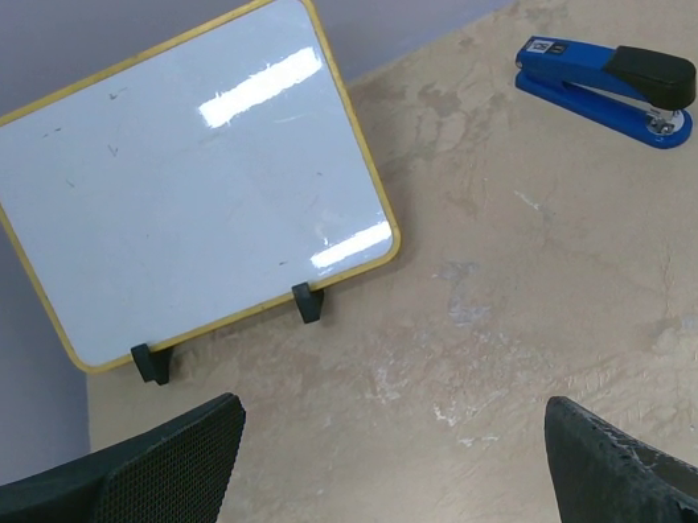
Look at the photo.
Input: Given that the blue stapler won't move, must the whiteboard at pixel (x=196, y=181) go left or right to reach it?
Output: right
Input: To land on the whiteboard at pixel (x=196, y=181), should the blue stapler move up or down on screen?
Output: down
Input: Quick one: the blue stapler narrower than 3 inches? True or false?
Output: true
